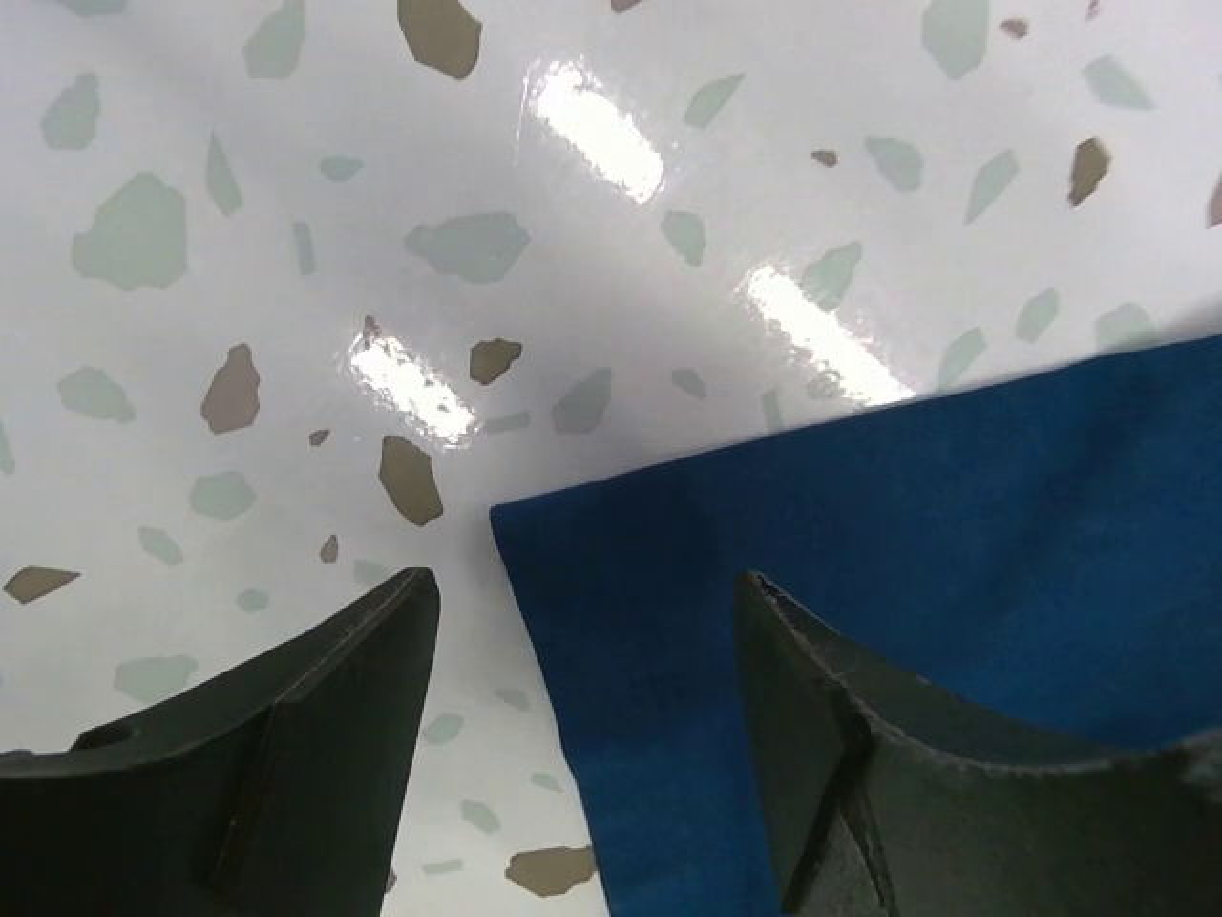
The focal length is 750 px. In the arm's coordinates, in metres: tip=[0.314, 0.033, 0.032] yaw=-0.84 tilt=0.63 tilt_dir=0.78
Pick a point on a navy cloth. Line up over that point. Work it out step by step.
Navy cloth: at (1016, 535)
Spot straight below the gripper: (589, 554)
Gap right in the image ≈ 0.095 m
Gap up in the image ≈ 0.007 m
Image right, in the arm's axes = (cos(yaw), sin(yaw)) = (cos(-0.84), sin(-0.84)) = (0.667, -0.745)
Image up, in the arm's axes = (-sin(yaw), cos(yaw)) = (0.745, 0.667)
Move = gap right * image right + gap up * image up = 0.095 * (0.667, -0.745) + 0.007 * (0.745, 0.667) = (0.069, -0.066) m
Goal = tip + move = (0.314, 0.033) + (0.069, -0.066) = (0.383, -0.033) m
Distance to move = sqrt(0.069^2 + (-0.066)^2) = 0.095 m
Lined up already (within 0.02 m)? 0.095 >= 0.02, so no
